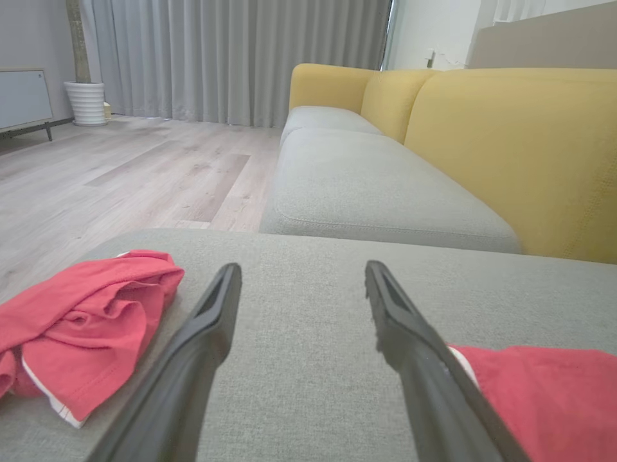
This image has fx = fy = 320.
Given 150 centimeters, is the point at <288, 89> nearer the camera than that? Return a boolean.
false

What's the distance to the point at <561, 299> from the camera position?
37.3 centimeters

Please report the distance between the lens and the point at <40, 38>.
250.7 centimeters

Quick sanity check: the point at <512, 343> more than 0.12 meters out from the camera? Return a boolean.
true

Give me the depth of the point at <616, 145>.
55.8 centimeters

